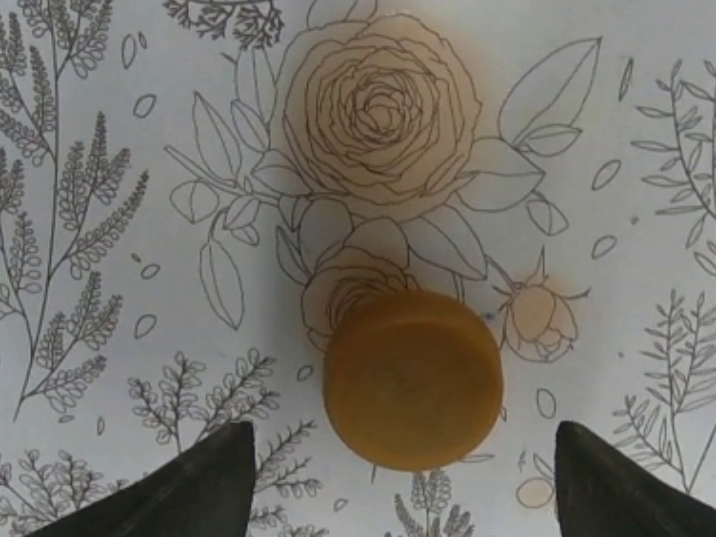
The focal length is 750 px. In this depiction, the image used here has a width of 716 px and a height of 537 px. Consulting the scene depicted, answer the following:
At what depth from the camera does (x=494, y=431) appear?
0.573ft

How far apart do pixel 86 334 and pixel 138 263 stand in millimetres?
21

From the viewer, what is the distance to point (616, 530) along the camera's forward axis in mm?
96

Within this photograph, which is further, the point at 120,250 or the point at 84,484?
the point at 84,484

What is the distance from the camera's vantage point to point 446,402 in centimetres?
16.0

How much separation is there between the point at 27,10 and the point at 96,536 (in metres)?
0.10

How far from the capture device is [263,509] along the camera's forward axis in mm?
184

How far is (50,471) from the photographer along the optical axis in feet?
0.60

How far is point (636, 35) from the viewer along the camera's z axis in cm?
14.4

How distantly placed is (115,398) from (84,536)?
9.3cm

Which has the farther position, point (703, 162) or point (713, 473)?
point (713, 473)

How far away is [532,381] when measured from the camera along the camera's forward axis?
0.556 ft

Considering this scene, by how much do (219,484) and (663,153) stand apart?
10.8cm

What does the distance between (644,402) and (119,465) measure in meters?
0.13

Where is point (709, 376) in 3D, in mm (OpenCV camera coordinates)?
(82, 25, 167)

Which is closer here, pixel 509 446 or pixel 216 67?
pixel 216 67

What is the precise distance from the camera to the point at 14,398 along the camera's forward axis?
176mm

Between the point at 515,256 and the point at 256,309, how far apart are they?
0.06 m

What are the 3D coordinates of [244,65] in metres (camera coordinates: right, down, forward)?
(-0.021, -0.039, 0.149)

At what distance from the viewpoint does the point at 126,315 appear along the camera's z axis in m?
0.17

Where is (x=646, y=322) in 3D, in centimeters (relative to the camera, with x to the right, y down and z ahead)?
(6.5, 1.2, 16.4)
